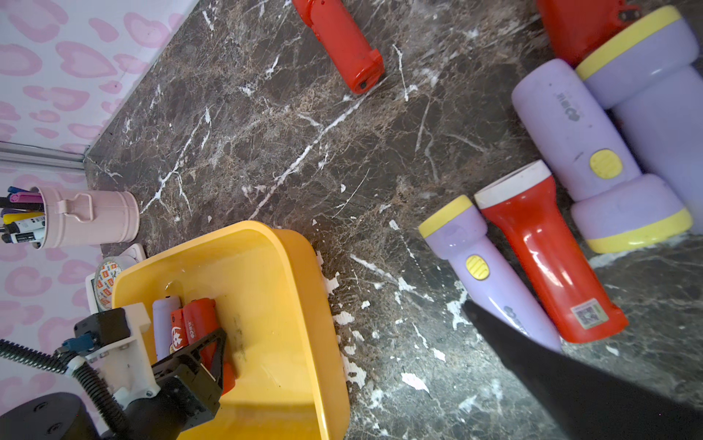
Measured from the camera, pixel (410, 398) is 23.4 centimetres away.
Measured in 3D, the distance from pixel (391, 146) to pixel (176, 110) is 37.3 centimetres.
Along the camera's viewing axis, pixel (620, 198) is 15.3 centimetres out.
The distance between the lens and pixel (176, 110) is 40.2 centimetres.
From where the picture was taken, pixel (331, 153) is about 27.1 centimetres away.
Relative to the camera, pixel (391, 146) sits at a depth of 24.5 centimetres.
